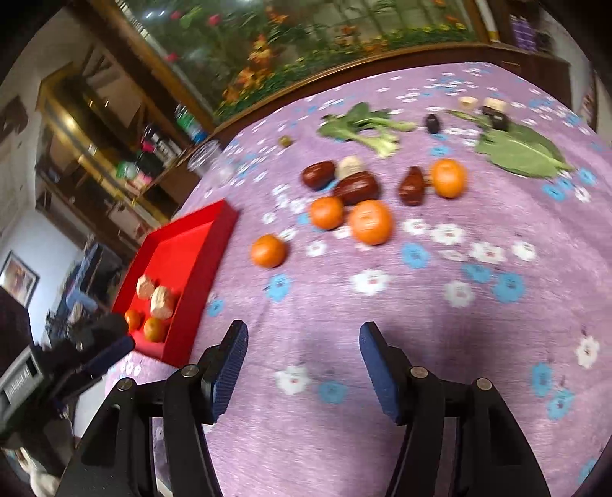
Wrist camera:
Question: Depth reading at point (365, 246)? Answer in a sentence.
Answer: It's roughly 19.5cm from the lens.

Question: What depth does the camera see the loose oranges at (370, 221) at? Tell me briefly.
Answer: Roughly 17.2cm from the viewpoint.

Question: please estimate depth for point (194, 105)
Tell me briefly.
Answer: Close to 113.8cm.

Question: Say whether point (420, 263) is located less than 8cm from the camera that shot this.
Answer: no

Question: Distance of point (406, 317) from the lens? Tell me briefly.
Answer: About 14.3cm.

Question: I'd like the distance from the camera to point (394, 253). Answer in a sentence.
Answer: It's 17.5cm away.

